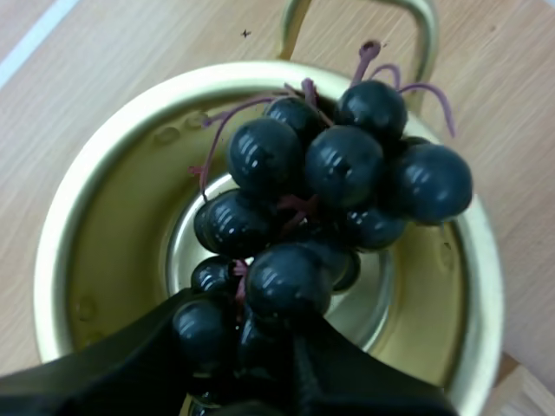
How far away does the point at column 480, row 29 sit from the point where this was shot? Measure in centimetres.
17.5 cm or so.
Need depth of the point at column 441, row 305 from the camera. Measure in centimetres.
Around 11.7 cm.
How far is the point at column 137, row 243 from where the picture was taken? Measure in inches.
It's 6.5 in away.
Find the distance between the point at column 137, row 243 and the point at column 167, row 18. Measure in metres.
~0.136 m
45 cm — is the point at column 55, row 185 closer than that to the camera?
yes
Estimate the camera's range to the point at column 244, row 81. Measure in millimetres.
Close to 117 mm.
